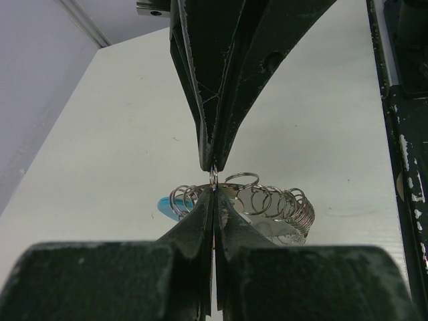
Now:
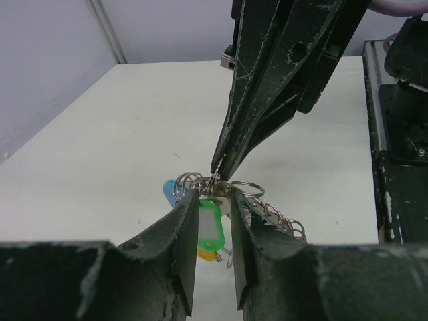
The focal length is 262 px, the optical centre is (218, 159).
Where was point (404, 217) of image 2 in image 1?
[423, 160]
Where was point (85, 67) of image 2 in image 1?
[67, 62]
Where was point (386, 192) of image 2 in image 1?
[401, 135]
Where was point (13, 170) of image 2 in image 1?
[31, 186]
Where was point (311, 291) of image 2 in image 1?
on the gripper
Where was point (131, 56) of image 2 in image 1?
[110, 36]
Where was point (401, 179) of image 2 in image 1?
[417, 116]
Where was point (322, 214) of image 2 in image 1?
[331, 174]
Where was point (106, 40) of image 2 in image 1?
[80, 26]
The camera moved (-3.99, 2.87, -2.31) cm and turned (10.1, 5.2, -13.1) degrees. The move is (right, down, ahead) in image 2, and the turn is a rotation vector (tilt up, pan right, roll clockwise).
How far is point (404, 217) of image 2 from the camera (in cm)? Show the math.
Match in image 1: (423, 160)
Lens distortion: small
Corrected for the turn = (423, 160) rotated by (-10.1, -5.2, 13.1) degrees = (382, 248)
Shift in y = 248 - 217 = 31 px
Pixels from centre = 248 - 159 = 89 px
Depth = (focal length × move down - pixels from centre × move ahead) / shift = (262 × 2.87 - 89 × (-2.31)) / 31 = (751.94 - (-205.59)) / 31 = 957.53 / 31 = 30.9 cm
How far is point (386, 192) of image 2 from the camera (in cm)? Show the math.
Match in image 1: (401, 135)
Lens distortion: small
Corrected for the turn = (401, 135) rotated by (-10.1, -5.2, 13.1) degrees = (365, 219)
Shift in y = 219 - 192 = 27 px
Pixels from centre = 219 - 159 = 60 px
Depth = (focal length × move down - pixels from centre × move ahead) / shift = (262 × 2.87 - 60 × (-2.31)) / 27 = (751.94 - (-138.6)) / 27 = 890.54 / 27 = 33.0 cm
